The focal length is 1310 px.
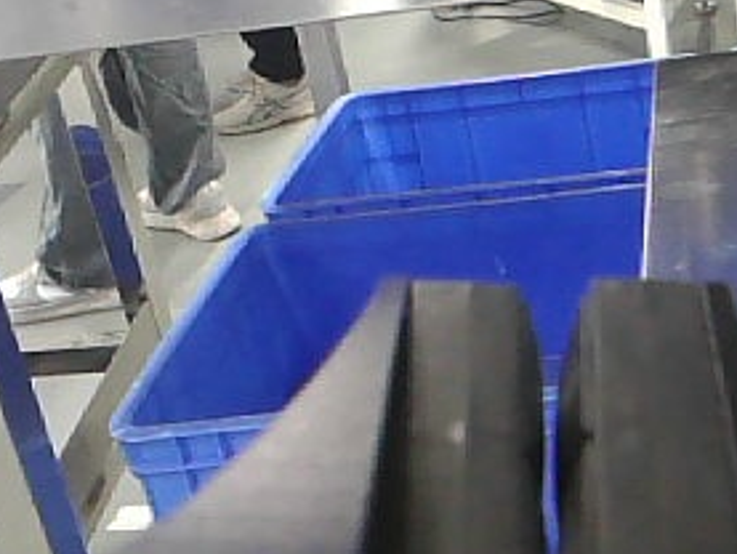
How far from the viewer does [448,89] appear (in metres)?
1.454

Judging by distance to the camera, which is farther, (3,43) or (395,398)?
(3,43)

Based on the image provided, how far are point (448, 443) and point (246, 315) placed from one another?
1031 mm

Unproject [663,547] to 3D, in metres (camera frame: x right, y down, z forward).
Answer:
(0.018, 0.017, 0.084)

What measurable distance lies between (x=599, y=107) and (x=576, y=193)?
0.301 meters

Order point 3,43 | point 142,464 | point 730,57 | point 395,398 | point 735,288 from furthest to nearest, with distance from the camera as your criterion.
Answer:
point 142,464 > point 3,43 > point 730,57 > point 735,288 > point 395,398

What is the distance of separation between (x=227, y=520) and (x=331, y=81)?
141.2cm

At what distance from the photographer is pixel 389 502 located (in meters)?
0.091

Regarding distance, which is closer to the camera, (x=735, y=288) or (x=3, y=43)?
(x=735, y=288)

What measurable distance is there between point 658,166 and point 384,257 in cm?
65.1

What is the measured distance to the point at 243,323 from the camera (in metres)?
1.115

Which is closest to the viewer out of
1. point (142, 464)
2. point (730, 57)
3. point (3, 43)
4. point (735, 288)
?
point (735, 288)

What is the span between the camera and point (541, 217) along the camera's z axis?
116.4cm

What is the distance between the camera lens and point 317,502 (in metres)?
0.086

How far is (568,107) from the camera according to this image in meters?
1.432

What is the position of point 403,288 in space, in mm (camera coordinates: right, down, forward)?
(3, 1, 119)

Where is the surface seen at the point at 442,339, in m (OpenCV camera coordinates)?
(0.006, 0.005, 0.110)

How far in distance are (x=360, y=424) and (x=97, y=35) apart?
650 millimetres

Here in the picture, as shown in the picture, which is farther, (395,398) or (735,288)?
(735,288)

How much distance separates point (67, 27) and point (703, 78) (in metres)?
0.337

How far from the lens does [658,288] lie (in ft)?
0.364

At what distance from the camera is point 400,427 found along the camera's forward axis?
9.9 centimetres

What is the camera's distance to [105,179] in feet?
5.031
